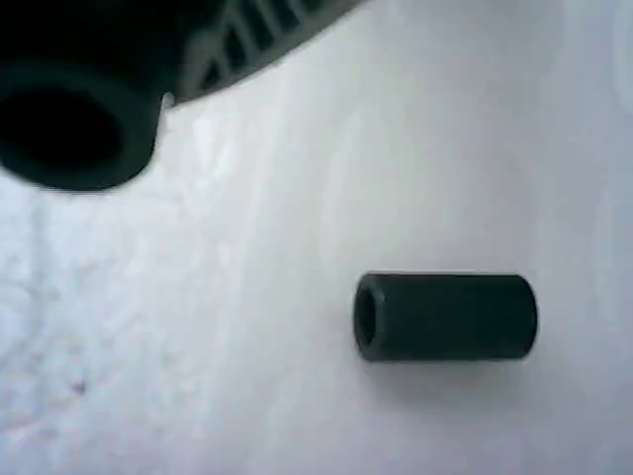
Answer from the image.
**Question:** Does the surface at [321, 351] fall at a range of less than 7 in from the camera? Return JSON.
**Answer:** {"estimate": true}

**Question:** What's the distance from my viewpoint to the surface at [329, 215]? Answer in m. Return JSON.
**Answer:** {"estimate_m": 0.11}

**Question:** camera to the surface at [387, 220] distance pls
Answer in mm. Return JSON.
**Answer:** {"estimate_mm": 115}

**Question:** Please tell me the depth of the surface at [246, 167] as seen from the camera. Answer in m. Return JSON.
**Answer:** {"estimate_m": 0.11}

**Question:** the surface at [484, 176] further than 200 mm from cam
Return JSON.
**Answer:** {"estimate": false}

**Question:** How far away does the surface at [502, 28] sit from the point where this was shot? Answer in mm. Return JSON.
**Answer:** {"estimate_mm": 138}

